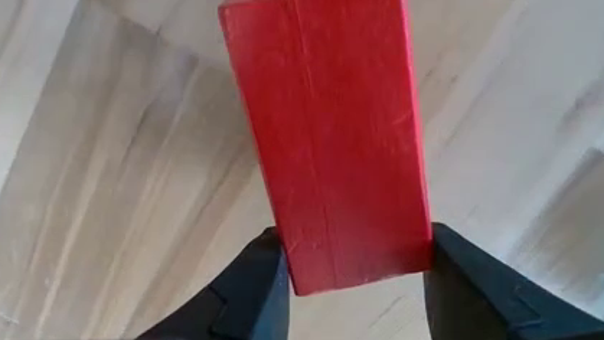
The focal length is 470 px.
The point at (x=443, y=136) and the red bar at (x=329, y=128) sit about 2 inches from each other.
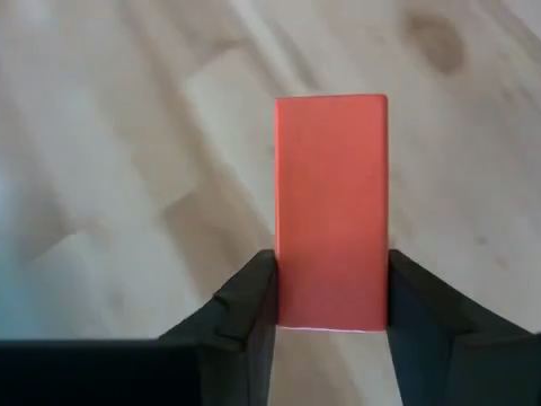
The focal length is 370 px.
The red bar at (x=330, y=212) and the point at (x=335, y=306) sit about 1 inch from each other.
